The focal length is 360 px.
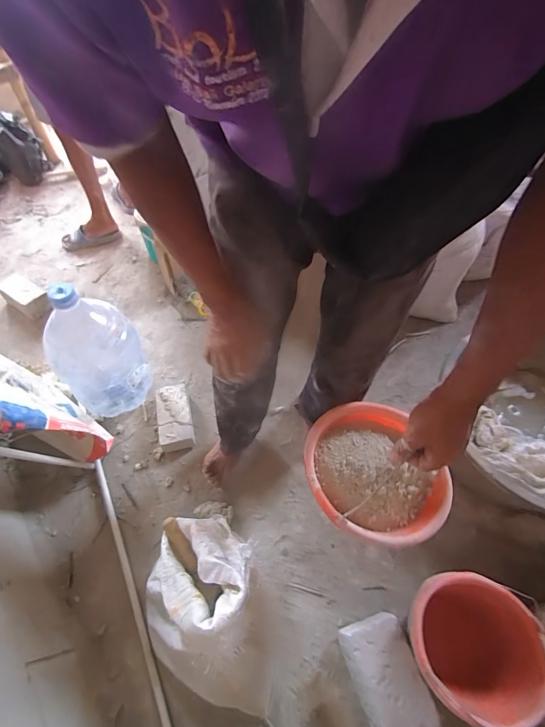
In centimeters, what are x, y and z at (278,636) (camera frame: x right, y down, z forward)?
(1.1, 61.5, 78.3)

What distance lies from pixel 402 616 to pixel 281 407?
0.58 m

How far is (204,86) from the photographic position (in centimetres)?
22.7

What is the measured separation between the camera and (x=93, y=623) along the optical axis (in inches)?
29.58

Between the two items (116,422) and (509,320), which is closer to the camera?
(509,320)

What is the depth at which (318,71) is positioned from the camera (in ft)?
0.67

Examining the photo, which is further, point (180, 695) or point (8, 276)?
point (8, 276)

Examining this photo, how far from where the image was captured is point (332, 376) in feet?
2.15

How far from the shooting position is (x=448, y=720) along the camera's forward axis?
0.71 m

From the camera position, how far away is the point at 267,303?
1.847 ft

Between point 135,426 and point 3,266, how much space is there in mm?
984

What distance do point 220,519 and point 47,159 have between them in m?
1.84

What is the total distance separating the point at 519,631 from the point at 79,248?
174.4cm

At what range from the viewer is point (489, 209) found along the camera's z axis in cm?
31.6

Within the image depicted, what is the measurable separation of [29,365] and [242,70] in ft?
4.18

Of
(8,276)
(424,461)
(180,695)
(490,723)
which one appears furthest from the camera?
(8,276)

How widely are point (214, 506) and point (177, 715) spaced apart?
16.19 inches

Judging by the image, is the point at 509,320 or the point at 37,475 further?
the point at 37,475

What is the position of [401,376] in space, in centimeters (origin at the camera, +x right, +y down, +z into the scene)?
(41.3, 4.8, 121.2)

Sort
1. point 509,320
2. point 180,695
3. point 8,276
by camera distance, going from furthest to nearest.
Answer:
point 8,276 > point 180,695 > point 509,320

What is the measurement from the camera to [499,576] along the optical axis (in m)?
0.89

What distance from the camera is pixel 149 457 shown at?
38.44 inches

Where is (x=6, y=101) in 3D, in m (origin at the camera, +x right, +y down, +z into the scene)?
(-1.333, -1.300, 1.708)
